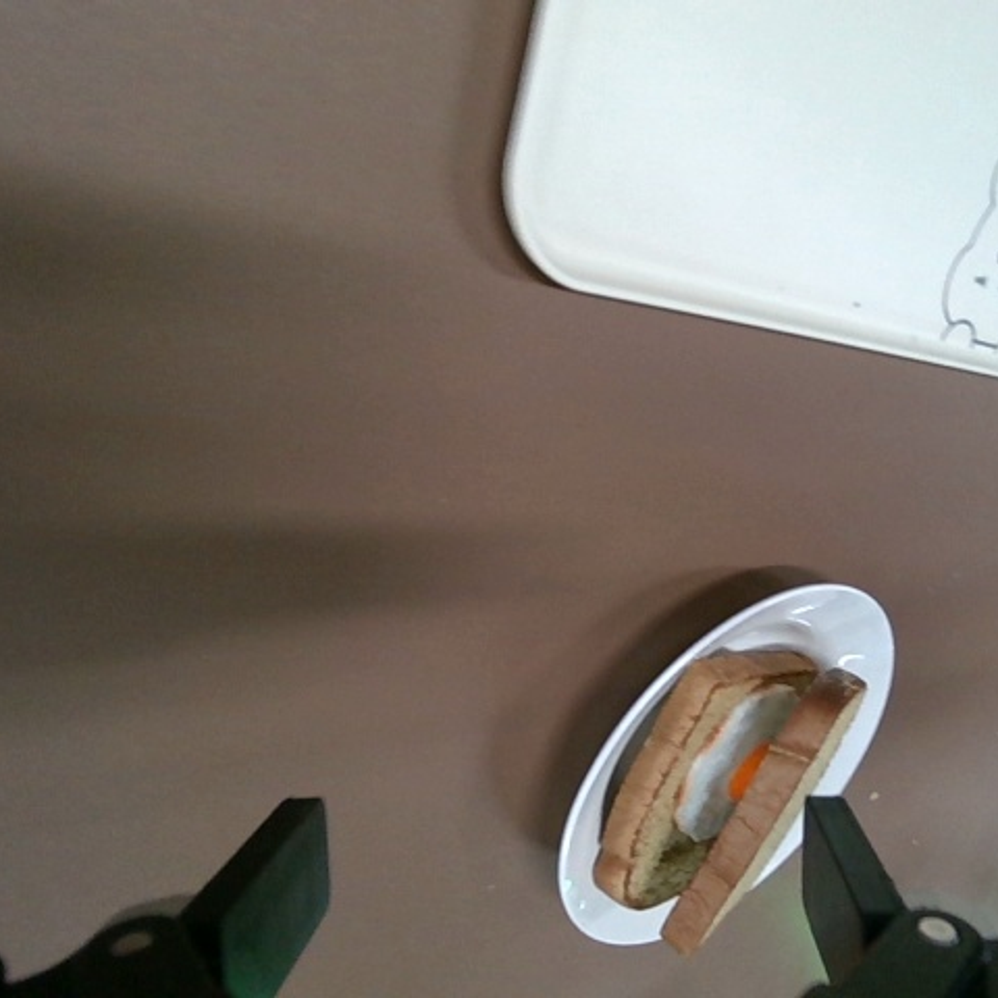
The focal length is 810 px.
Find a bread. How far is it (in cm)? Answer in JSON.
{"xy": [803, 749], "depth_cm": 35.6}
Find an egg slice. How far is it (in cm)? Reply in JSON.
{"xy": [751, 726], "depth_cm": 38.6}
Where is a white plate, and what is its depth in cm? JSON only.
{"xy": [826, 622], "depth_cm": 41.7}
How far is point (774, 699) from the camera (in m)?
0.39
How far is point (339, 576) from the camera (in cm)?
26.5
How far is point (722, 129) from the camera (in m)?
0.28
